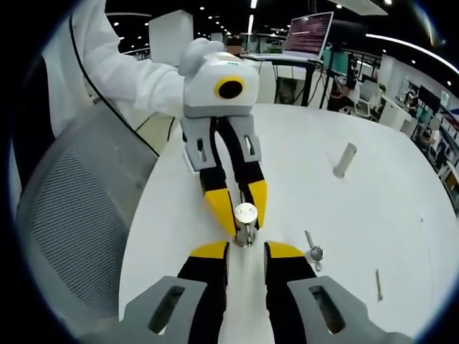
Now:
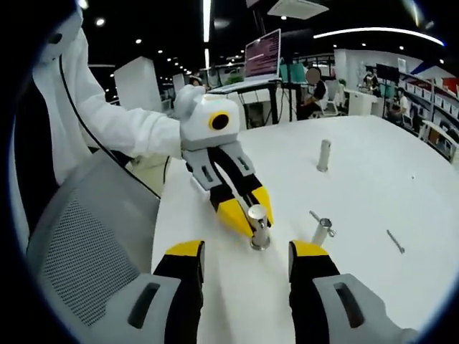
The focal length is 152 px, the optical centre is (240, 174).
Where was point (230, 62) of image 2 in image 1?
[274, 33]
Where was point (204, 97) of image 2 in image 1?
[216, 55]
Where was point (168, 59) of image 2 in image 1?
[210, 17]
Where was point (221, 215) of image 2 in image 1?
[207, 204]
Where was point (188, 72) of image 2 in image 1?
[228, 33]
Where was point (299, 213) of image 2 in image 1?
[296, 218]
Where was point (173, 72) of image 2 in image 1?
[212, 29]
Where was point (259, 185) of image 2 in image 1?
[261, 177]
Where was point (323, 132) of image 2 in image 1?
[351, 133]
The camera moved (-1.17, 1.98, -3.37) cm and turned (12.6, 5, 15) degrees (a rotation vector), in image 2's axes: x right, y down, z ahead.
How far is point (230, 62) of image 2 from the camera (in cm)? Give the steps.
In image 1: (274, 33)
Lens distortion: too large to triangulate
Depth by eye ≈ 420.2 cm
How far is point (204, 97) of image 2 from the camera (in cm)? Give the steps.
In image 1: (216, 55)
Lens distortion: too large to triangulate
Depth by eye ≈ 16.5 cm
